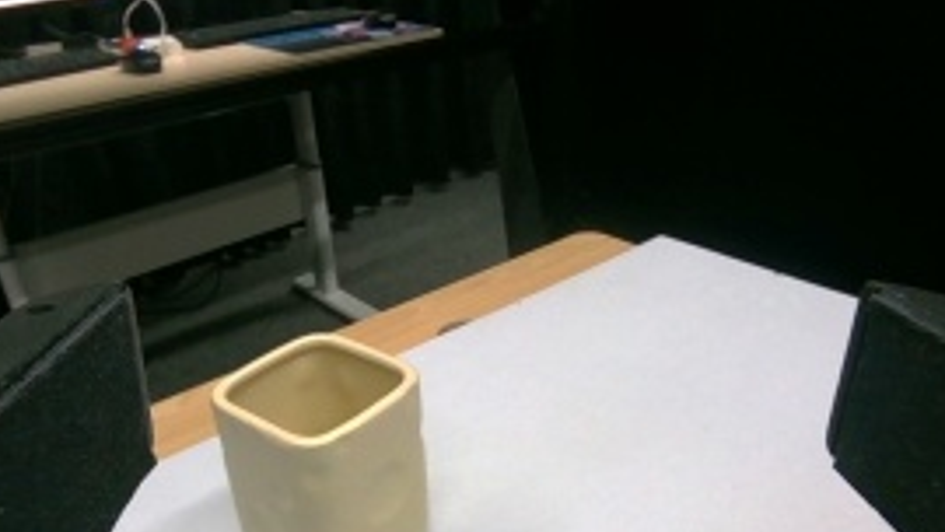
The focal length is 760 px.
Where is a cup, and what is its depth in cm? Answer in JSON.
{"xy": [316, 407], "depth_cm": 41.5}
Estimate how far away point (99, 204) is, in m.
2.030
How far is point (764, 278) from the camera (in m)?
0.673
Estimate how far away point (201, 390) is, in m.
0.600
